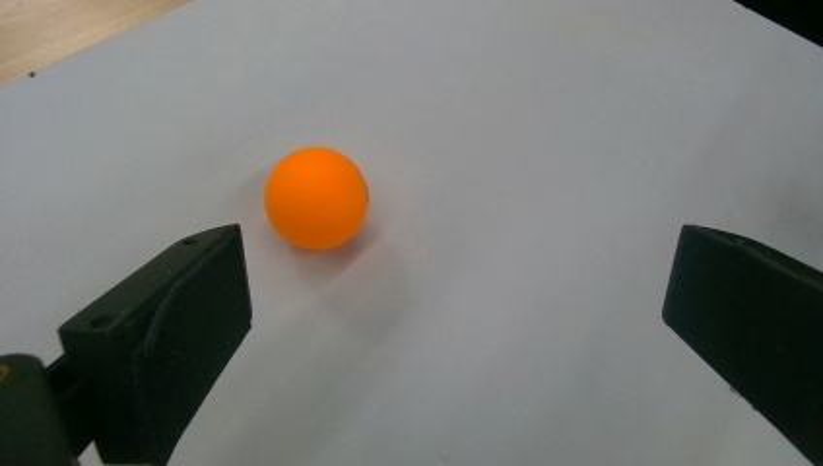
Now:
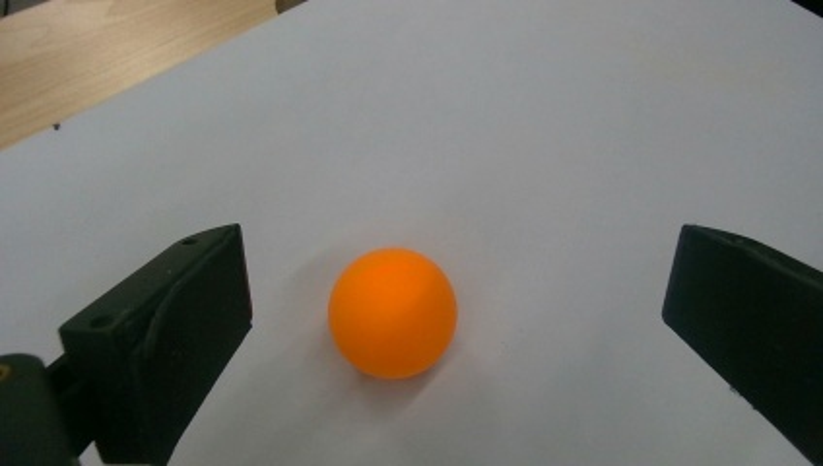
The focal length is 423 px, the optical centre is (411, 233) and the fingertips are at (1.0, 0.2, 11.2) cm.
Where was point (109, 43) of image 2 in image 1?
[75, 13]
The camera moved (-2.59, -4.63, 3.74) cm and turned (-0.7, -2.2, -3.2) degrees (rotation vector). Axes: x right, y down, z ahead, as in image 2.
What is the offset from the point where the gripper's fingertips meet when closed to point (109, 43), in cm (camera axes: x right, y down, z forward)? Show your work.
Same point in image 1: (75, 13)
Lens distortion: small
Without the rotation = (75, 13) rotated by (0.7, 2.2, 3.2) degrees = (111, -5)
Disparity in y = -5 - 43 = -48 px
Pixels from centre = -5 - 233 = -238 px
Depth = (focal length * move down - pixels from centre * move ahead) / disparity = (423 * (-4.63) - (-238) * 3.74) / (-48) = (-1958.49 - (-890.12)) / (-48) = -1068.37 / (-48) = 22.3 cm
Right of the camera ≈ -16.1 cm
Down from the camera ≈ -10.1 cm
From the fingertips = (right, down, depth) - fingertips = (-16.1, -10.1, 22.3) - (1.0, 0.2, 11.2) = (-17.1, -10.3, 11.1) cm
Would the fingertips close on that exact spot? no
